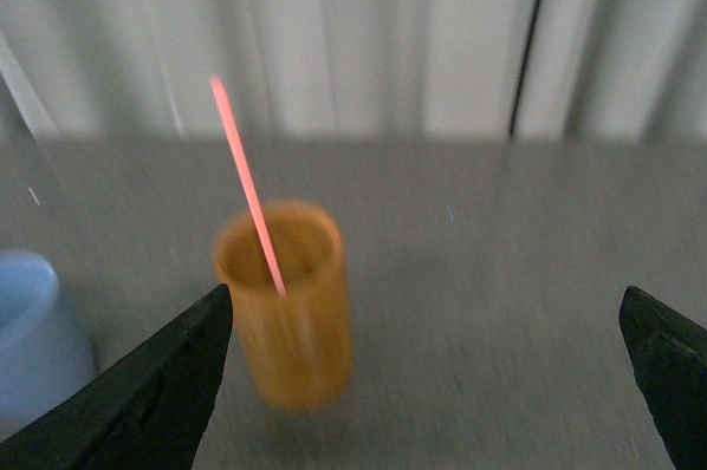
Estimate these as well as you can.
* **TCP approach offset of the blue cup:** 120 millimetres
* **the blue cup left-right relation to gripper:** left
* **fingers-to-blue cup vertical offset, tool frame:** down by 156 millimetres
